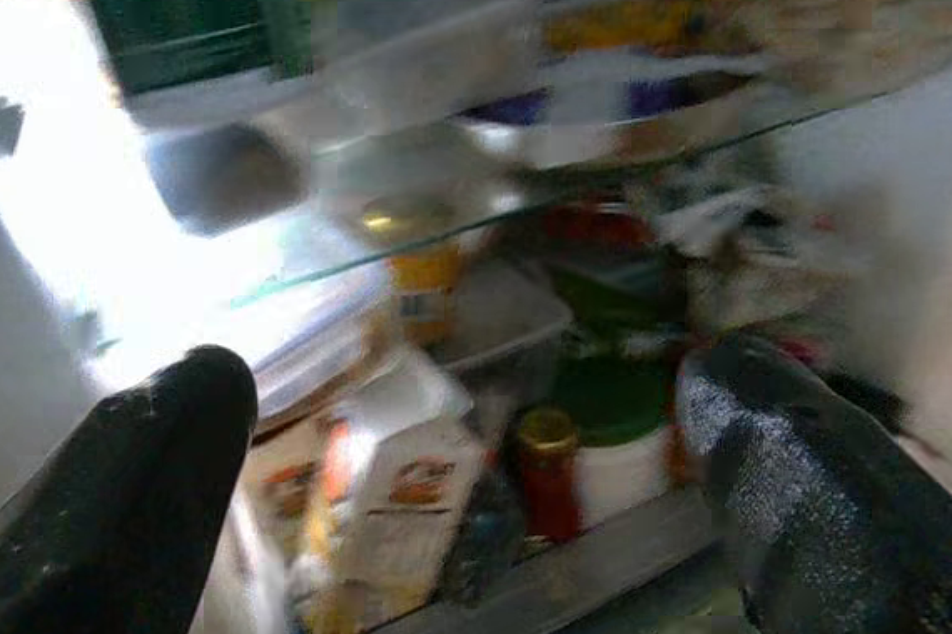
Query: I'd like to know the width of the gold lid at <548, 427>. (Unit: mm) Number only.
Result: 36
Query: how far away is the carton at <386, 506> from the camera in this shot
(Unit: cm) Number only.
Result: 38
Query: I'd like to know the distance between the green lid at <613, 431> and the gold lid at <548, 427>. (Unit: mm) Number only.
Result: 50
